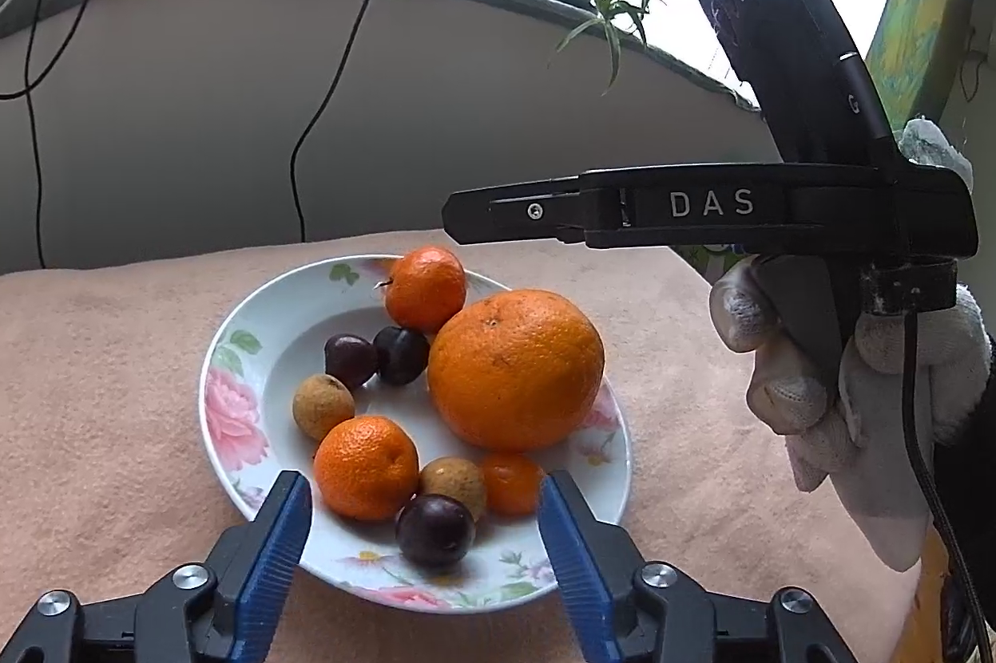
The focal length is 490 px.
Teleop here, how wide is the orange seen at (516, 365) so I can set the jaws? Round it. around 7 centimeters
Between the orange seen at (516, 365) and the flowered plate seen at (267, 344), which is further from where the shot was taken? the flowered plate
